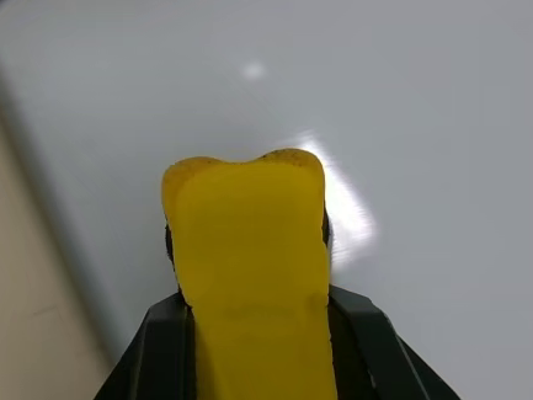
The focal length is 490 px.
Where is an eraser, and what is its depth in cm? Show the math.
Pixel: (252, 337)
Opposite edges: (196, 340), (328, 329)
Span in pixels = √((328 - 196)² + (340 - 329)²) = 132 px
Physical span ≈ 2.3 cm
Distance = focal length × physical span / span in pixels = 490 × 2.3 / 132 = 8.5 cm
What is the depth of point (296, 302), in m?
0.08
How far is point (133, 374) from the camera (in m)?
0.07
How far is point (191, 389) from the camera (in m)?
0.07
